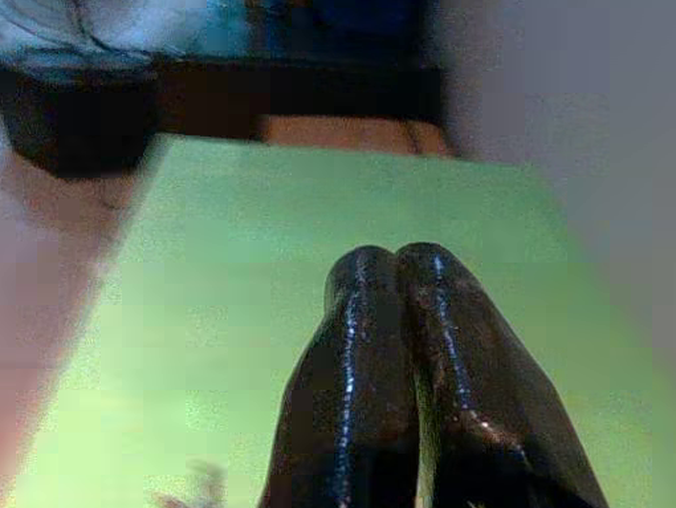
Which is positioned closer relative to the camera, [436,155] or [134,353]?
[134,353]

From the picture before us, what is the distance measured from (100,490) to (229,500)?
0.239 ft

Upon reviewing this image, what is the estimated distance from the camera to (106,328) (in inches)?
15.78

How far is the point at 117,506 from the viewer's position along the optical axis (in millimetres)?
299

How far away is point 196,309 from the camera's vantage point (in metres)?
0.420

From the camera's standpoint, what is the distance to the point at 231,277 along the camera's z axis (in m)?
0.451

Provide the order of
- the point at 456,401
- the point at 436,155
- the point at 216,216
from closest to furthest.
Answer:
the point at 456,401
the point at 216,216
the point at 436,155

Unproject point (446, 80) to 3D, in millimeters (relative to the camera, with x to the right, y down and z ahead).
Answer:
(190, -303, 923)

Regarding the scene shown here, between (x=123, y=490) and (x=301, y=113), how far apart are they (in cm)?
74.4

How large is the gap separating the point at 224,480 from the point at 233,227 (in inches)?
9.90

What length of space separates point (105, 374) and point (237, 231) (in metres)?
0.181

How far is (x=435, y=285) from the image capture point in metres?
0.079

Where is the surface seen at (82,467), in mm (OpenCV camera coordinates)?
(-146, 122, 316)

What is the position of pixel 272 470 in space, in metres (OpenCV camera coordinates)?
(-0.007, 0.024, 0.061)

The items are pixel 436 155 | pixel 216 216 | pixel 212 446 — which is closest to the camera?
pixel 212 446

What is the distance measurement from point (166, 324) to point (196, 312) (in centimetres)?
2.4

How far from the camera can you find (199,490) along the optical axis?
0.306 metres

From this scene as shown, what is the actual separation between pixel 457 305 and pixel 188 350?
343 mm

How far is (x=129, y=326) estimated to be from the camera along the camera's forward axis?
403 millimetres

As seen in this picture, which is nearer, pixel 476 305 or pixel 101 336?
pixel 476 305

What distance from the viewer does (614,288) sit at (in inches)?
18.39

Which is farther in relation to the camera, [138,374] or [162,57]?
[162,57]

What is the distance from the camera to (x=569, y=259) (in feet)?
1.635
